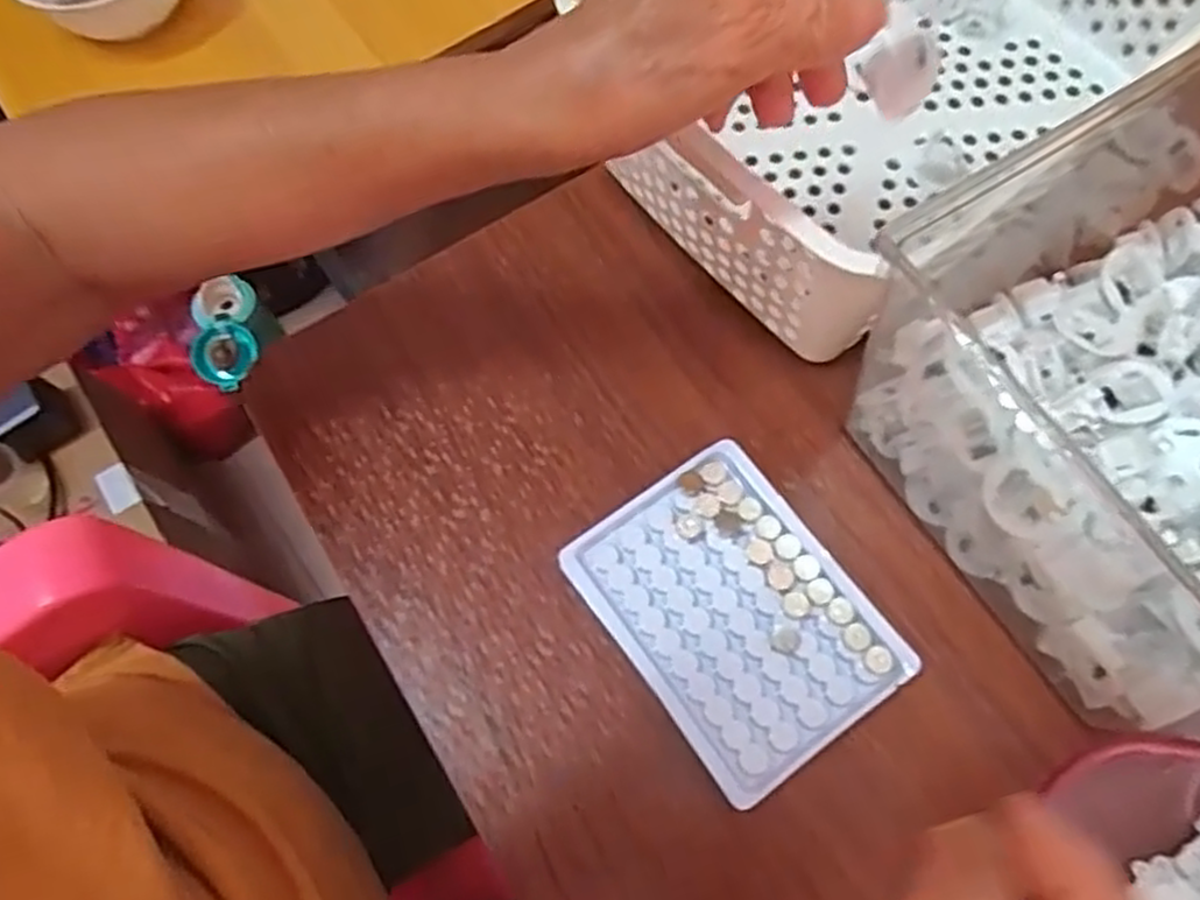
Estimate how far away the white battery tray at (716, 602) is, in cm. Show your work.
Edges: (641, 492), (829, 745)
True size ≈ 14.0 cm
Apparent size = √((829 − 641)² + (745 − 492)²) = 315 px
Focal length ≈ 830 px
Depth = focal length × true size ÷ apparent size = 830 × 14.0 ÷ 315 = 36.9 cm
